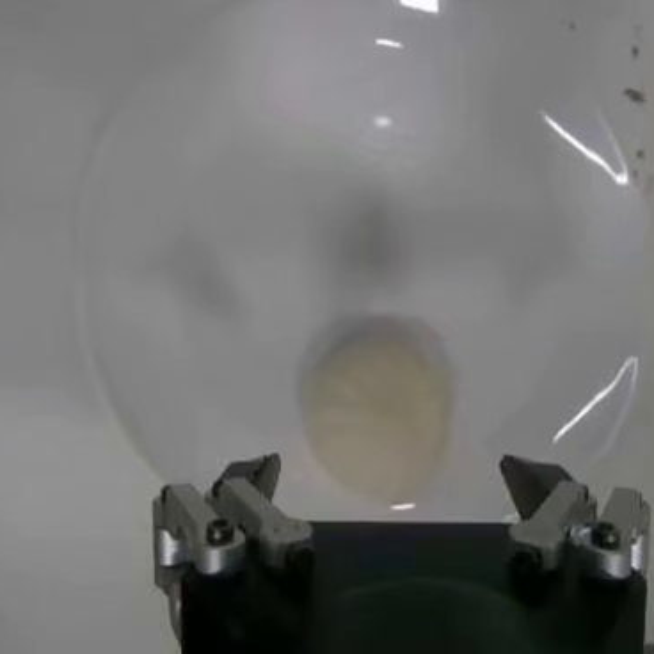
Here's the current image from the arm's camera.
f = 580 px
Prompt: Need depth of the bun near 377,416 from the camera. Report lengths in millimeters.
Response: 326 millimeters

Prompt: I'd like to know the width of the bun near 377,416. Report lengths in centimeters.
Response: 8.8 centimeters

